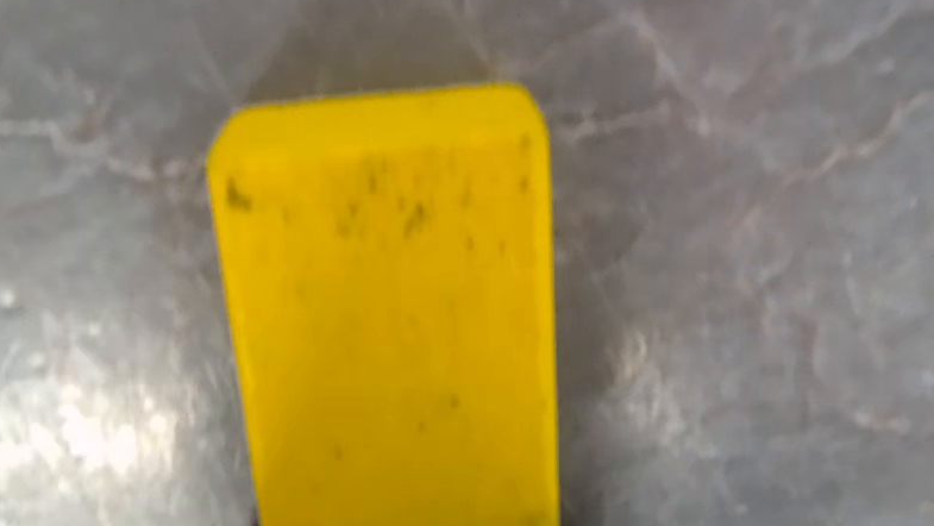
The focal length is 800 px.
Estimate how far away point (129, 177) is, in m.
0.08
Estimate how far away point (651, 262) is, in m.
0.09
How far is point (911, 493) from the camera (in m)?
0.10
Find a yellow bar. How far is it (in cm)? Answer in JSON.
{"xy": [380, 201], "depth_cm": 7.0}
